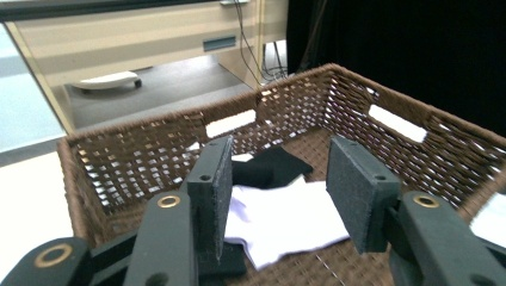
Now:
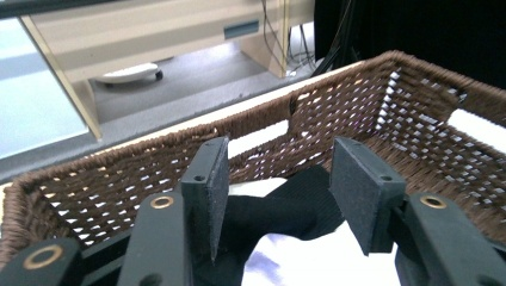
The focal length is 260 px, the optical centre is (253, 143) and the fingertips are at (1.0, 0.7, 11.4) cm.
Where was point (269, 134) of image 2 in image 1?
[240, 120]
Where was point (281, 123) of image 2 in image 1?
[249, 112]
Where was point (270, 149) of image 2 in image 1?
[241, 132]
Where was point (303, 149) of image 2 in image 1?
[267, 134]
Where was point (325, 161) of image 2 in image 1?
[284, 145]
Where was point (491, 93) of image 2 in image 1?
[390, 92]
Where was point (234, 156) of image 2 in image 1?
[215, 136]
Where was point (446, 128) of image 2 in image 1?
[367, 118]
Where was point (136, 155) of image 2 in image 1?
[144, 127]
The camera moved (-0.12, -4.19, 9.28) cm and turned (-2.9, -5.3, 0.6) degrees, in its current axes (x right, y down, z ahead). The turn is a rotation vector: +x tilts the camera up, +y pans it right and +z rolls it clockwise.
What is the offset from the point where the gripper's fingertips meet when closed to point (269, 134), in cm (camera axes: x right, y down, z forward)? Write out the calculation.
In image 1: (240, 120)
Lens distortion: small
With the camera's turn undone = (240, 120) rotated by (2.9, 5.3, -0.6) degrees = (264, 107)
Shift in y = 107 - 134 = -27 px
Pixels from centre = 107 - 143 = -36 px
Depth = (focal length · move down - pixels from centre · move ahead) / shift = (260 · (-4.19) - (-36) · 9.28) / (-27) = (-1089.4 - (-334.08)) / (-27) = -755.32 / (-27) = 28.0 cm
Right of the camera = (x - centre x) · depth / focal length = (269 - 253) · 28.0 / 260 = 1.7 cm
Down from the camera = (y - centre y) · depth / focal length = (134 - 143) · 28.0 / 260 = -1.0 cm
Offset = (right, down, depth) - fingertips = (1.7, -1.0, 28.0) - (1.0, 0.7, 11.4) = (0.7, -1.7, 16.6) cm
Would the fingertips close on that exact spot? no
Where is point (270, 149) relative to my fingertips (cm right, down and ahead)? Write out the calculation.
In image 1: (241, 132)
Lens distortion: small
With the camera's turn undone = (241, 132) rotated by (2.9, 5.3, -0.6) degrees = (265, 119)
Shift in y = 119 - 149 = -30 px
Pixels from centre = 119 - 143 = -24 px
Depth = (focal length · move down - pixels from centre · move ahead) / shift = (260 · (-4.19) - (-24) · 9.28) / (-30) = (-1089.4 - (-222.72)) / (-30) = -866.68 / (-30) = 28.9 cm
Right of the camera = (x - centre x) · depth / focal length = (270 - 253) · 28.9 / 260 = 1.9 cm
Down from the camera = (y - centre y) · depth / focal length = (149 - 143) · 28.9 / 260 = 0.7 cm
Offset = (right, down, depth) - fingertips = (1.9, 0.7, 28.9) - (1.0, 0.7, 11.4) = (0.9, 0.0, 17.5) cm
Would the fingertips close on that exact spot? no
